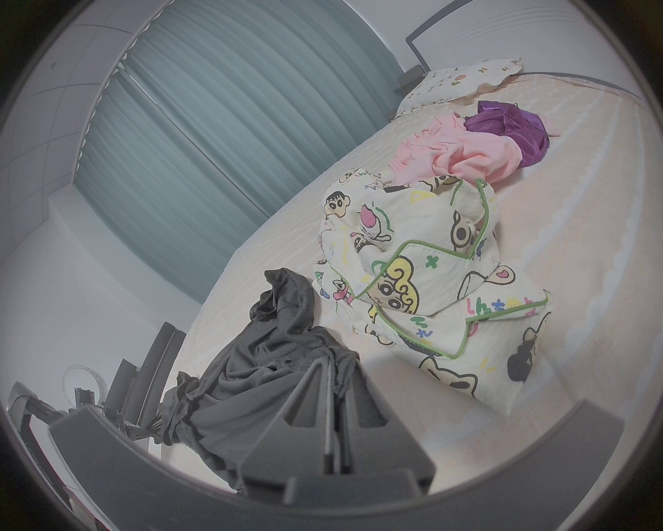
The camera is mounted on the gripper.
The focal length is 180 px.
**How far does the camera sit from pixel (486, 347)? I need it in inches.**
about 3.5 inches

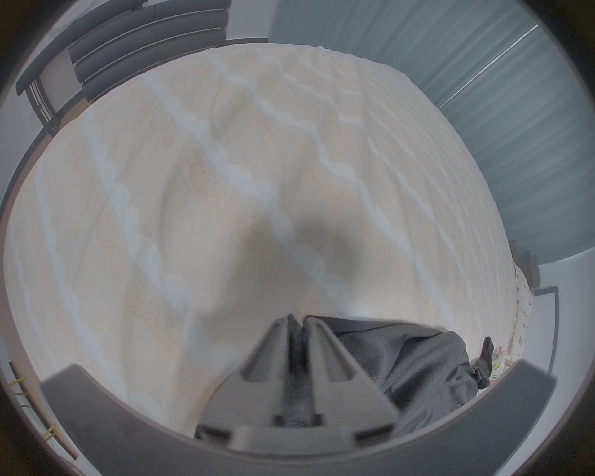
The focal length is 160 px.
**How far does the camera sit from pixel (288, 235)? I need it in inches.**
about 4.0 inches

